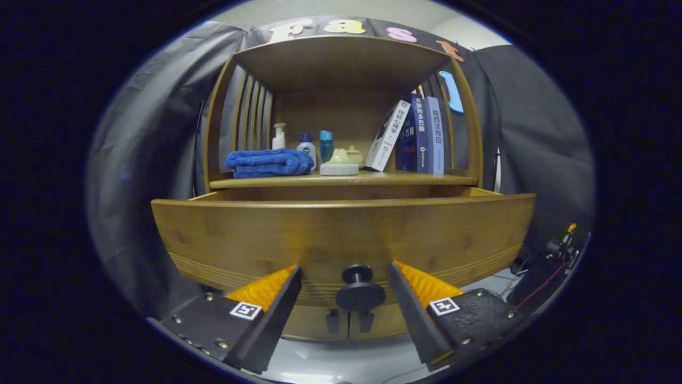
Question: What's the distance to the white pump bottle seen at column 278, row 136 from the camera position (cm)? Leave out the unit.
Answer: 50.7

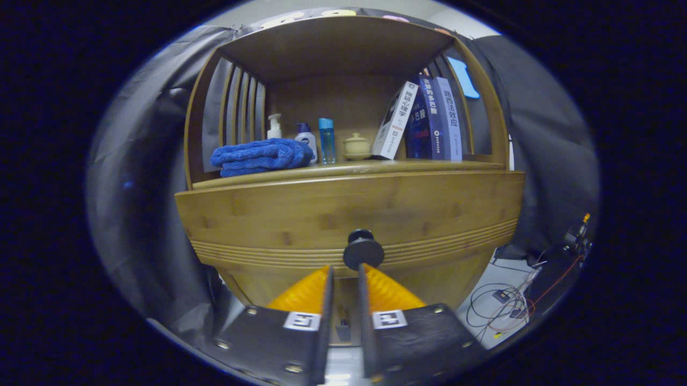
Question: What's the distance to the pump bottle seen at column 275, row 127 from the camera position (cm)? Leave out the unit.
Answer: 44.2

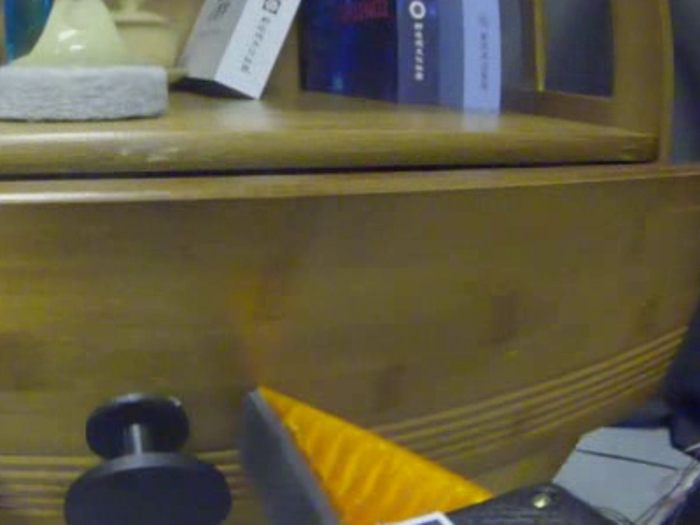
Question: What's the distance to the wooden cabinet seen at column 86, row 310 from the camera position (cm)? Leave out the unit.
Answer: 13.4

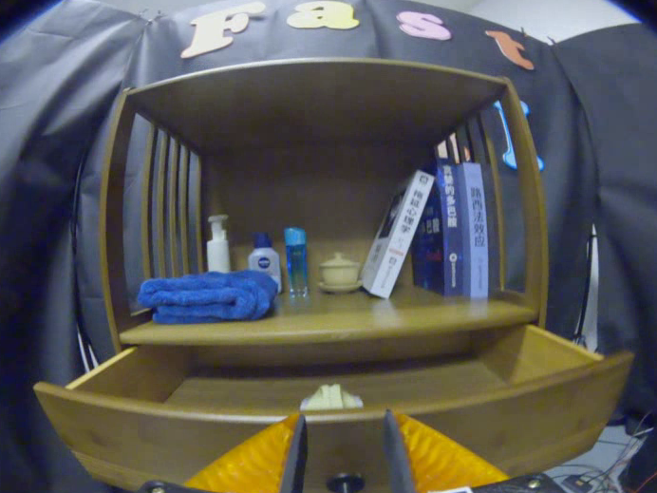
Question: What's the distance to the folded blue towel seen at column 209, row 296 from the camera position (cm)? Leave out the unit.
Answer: 35.9

